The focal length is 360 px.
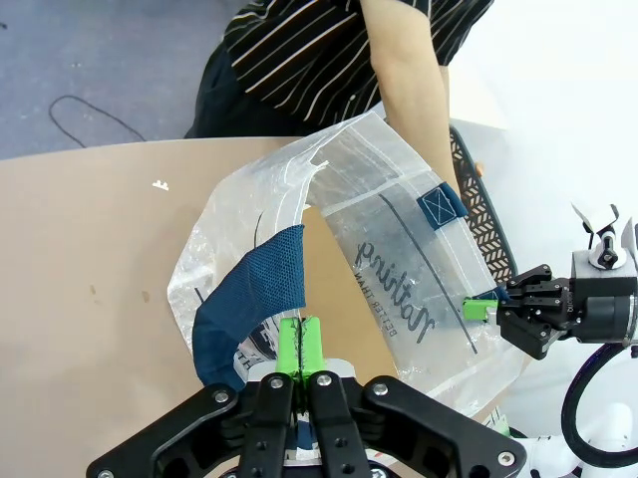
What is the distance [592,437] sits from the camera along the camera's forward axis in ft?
1.883

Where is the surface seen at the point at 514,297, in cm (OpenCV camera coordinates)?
(17.2, 3.6, 29.7)

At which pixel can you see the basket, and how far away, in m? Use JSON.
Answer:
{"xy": [488, 224], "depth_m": 0.796}

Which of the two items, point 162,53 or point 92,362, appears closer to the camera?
point 92,362

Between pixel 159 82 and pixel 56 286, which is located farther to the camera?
pixel 159 82

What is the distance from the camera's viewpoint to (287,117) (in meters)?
0.579

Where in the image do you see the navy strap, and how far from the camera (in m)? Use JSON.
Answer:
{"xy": [260, 290], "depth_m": 0.142}

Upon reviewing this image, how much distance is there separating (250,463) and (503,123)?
1.437 meters

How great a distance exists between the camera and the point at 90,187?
35.1 centimetres

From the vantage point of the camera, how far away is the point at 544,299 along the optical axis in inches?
10.89

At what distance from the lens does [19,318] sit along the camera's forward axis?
26.5 centimetres

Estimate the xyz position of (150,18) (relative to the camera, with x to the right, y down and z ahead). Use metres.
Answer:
(-0.995, -1.349, 1.546)

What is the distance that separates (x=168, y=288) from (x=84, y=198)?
147mm

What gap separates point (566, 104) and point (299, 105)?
1092 mm

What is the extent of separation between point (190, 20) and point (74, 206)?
2002 millimetres

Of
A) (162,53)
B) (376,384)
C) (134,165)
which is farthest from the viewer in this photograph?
(162,53)

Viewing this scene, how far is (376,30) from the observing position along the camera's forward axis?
397 millimetres

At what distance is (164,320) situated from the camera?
361 mm

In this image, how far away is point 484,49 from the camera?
123.0 cm
